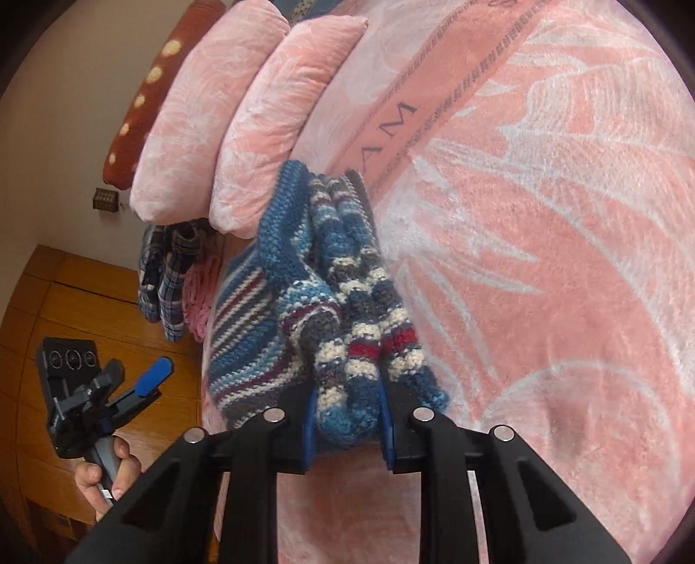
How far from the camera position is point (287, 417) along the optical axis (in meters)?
0.077

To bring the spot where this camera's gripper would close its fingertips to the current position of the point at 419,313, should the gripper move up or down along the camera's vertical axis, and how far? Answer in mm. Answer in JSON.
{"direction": "up", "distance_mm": 26}

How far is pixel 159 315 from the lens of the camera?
100.2cm

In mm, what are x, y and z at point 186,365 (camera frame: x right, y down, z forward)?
(-1324, 574, 1857)

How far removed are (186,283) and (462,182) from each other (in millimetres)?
1014

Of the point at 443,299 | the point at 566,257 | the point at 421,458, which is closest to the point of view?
the point at 421,458

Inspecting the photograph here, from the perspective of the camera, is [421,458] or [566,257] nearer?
[421,458]

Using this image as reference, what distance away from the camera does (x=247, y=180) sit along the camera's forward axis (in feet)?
1.526

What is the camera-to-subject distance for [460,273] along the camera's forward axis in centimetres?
13.4

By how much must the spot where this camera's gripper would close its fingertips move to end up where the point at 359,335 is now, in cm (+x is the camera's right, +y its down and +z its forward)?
(0.4, -1.9, -1.4)

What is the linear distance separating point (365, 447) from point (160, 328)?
7.762 ft

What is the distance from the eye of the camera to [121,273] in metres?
1.849

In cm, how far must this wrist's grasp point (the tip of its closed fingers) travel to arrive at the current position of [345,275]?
4.8

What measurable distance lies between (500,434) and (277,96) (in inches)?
22.68

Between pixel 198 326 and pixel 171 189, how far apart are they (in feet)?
2.498

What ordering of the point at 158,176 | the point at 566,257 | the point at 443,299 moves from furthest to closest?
the point at 158,176 → the point at 443,299 → the point at 566,257

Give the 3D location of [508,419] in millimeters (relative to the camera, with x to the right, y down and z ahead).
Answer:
(72, 55, 94)

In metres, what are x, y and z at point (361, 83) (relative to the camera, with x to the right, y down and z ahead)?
(0.021, -0.319, 0.305)

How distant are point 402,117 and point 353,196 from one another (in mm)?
106

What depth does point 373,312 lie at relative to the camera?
0.126 meters

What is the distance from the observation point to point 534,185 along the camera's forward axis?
103 mm

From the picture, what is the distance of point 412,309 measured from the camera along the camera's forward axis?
158 mm

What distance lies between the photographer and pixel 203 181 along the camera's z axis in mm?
464

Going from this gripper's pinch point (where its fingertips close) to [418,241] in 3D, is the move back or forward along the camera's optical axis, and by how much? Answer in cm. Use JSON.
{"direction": "forward", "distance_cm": 3.5}

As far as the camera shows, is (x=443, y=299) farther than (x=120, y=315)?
No

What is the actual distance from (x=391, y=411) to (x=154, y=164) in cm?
57.8
